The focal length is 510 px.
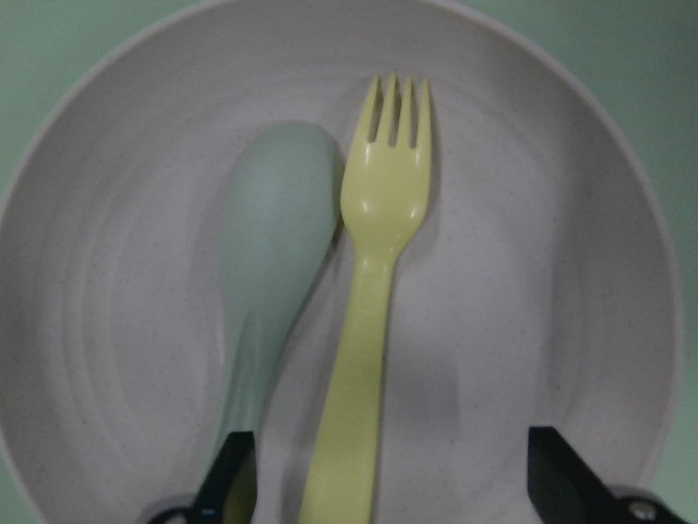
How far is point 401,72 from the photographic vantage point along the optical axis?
0.158 m

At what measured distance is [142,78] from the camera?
0.146m

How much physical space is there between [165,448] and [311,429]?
0.050m

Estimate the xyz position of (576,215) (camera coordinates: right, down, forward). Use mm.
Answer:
(71, -15, 159)

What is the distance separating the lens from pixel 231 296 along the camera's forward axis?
6.30 inches

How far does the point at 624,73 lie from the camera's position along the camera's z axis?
6.42 inches

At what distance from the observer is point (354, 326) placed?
0.163m

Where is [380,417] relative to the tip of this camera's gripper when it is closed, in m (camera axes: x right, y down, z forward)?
(-0.002, -0.006, 0.009)

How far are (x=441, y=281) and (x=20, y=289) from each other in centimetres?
13.0

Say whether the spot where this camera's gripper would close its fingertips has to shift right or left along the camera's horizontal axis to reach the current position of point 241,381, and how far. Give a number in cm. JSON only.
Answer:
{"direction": "left", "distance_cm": 4.9}

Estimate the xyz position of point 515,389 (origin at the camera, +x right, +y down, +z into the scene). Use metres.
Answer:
(0.054, 0.041, 0.167)

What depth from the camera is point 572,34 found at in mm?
163

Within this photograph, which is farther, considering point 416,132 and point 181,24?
point 416,132

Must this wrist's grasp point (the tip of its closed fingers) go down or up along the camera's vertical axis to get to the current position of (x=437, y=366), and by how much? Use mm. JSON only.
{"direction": "up", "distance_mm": 24}

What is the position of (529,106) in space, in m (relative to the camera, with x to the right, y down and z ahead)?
(0.055, -0.048, 0.155)

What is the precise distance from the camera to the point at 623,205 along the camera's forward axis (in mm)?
154

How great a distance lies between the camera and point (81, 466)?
170mm

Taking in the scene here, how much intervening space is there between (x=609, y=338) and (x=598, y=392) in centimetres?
1.9

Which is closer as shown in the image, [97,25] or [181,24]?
[181,24]

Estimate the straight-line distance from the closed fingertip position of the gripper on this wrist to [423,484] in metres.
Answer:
0.022

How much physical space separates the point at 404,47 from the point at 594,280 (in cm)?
9.3

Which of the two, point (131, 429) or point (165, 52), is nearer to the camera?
point (165, 52)

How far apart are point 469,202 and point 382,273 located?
3.6 cm

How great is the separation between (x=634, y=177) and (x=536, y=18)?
60mm

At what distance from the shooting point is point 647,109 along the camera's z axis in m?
0.163
